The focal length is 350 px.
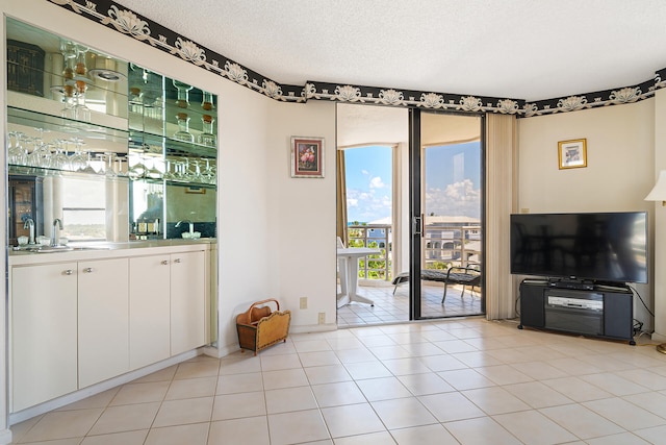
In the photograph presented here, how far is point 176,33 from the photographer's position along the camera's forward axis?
2.61 m

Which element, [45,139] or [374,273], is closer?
[45,139]

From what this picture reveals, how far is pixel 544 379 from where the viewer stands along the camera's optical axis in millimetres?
2516

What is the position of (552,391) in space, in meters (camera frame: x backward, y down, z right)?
(-2.34, 1.12, 1.45)

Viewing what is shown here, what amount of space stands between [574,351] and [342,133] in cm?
399

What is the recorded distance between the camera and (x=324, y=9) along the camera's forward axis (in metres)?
2.29

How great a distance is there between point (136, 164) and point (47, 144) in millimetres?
591

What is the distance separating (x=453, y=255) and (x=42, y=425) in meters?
3.88

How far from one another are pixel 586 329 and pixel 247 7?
4032mm

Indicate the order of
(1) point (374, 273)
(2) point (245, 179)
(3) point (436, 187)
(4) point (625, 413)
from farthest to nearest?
(1) point (374, 273) → (3) point (436, 187) → (2) point (245, 179) → (4) point (625, 413)

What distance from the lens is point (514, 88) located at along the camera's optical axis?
370cm

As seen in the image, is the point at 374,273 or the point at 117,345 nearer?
the point at 117,345

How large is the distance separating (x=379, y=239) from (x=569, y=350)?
347 centimetres

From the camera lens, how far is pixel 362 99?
361 centimetres

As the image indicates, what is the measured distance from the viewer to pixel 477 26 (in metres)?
2.49

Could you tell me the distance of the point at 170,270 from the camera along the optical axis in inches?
106

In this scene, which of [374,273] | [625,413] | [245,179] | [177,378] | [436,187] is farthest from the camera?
[374,273]

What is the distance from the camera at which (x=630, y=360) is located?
2895 mm

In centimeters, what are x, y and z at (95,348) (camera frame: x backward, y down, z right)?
(-222, 79, -149)

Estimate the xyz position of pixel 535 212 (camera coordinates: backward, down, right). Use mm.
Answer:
(-4133, -122, 2363)

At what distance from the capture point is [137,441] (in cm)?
179

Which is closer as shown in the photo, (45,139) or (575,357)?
(45,139)

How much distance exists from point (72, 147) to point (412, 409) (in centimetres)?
282
